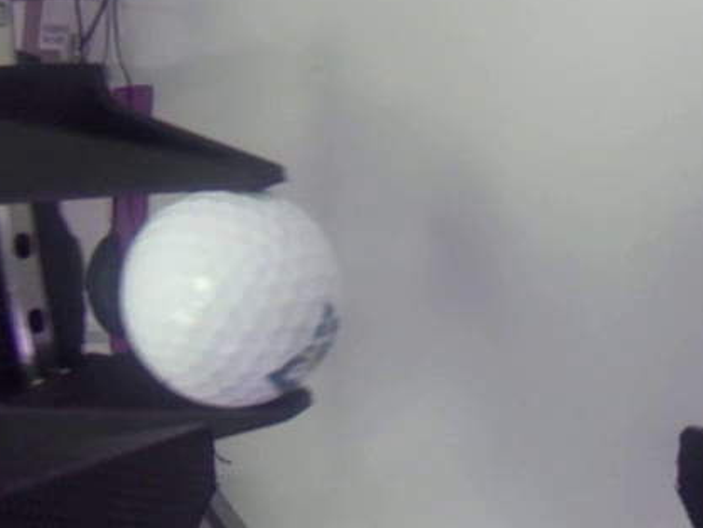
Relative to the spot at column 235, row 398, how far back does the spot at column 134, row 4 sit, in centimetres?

72.1 centimeters

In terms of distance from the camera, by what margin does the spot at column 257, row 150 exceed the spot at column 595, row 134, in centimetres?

25.5 centimeters

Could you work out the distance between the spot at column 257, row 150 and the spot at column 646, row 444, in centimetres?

32.8 centimeters

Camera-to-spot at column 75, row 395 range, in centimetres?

18.6 centimeters

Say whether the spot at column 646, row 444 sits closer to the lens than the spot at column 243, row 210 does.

no

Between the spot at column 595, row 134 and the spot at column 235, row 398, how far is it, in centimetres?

13.8 centimeters

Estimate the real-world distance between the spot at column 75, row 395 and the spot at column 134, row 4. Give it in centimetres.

78.3 centimeters

